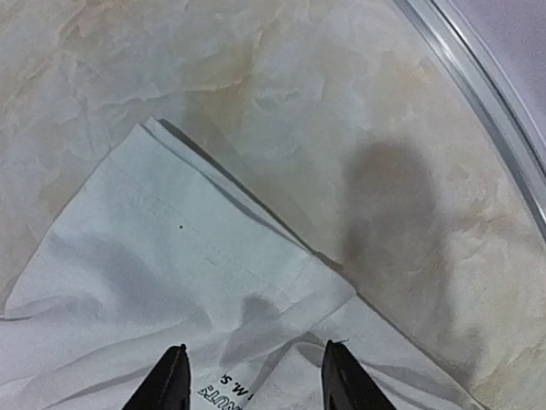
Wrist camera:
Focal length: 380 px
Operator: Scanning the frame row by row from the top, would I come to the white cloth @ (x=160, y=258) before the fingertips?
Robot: Yes.
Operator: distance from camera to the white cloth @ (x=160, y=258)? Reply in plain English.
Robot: Close to 157 mm.
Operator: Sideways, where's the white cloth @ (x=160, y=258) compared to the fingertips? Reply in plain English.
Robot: 40 mm to the left to line up with the white cloth @ (x=160, y=258).
